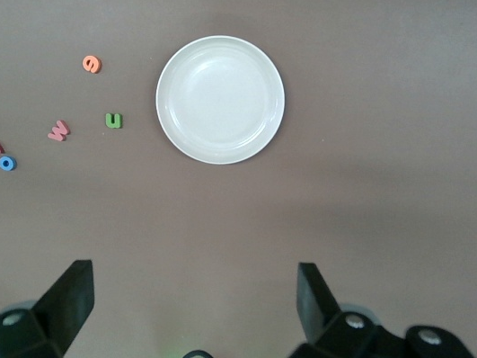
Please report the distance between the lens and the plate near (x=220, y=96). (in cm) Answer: 55.5cm.
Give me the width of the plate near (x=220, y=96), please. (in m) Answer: 0.198m.
